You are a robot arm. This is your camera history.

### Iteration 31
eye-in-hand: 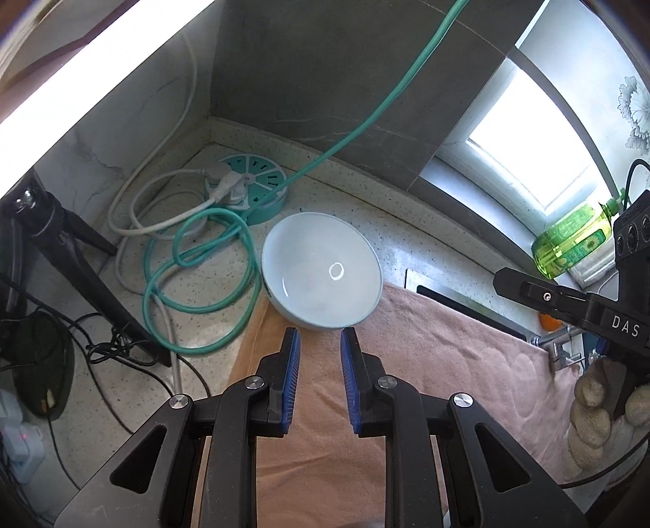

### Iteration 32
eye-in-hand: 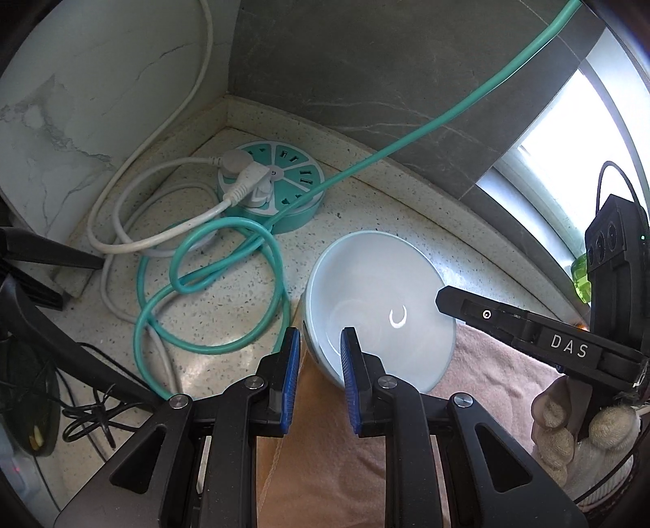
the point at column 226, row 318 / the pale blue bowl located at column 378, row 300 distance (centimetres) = 12.3
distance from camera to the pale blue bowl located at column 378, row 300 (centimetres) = 17.3
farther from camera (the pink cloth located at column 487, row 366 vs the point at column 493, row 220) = point at column 493, row 220
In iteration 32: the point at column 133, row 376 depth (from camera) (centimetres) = 14.9
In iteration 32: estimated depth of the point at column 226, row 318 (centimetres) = 19.6
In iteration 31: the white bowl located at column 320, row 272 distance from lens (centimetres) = 23.5
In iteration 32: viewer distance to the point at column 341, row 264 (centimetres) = 15.7
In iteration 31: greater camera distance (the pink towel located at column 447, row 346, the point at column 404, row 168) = point at column 404, row 168
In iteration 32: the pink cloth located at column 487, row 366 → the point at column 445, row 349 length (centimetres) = 13.0
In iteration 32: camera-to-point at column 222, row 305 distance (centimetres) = 20.0
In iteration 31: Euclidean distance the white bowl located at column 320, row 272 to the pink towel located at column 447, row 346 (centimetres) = 18.9
